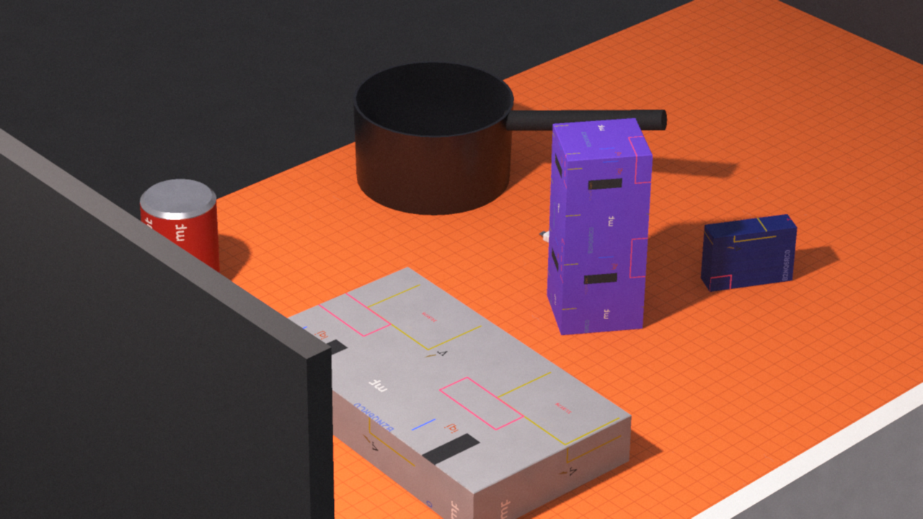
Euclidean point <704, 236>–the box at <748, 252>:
0.05m
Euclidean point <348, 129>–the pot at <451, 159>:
1.76m
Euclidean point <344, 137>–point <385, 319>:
1.98m
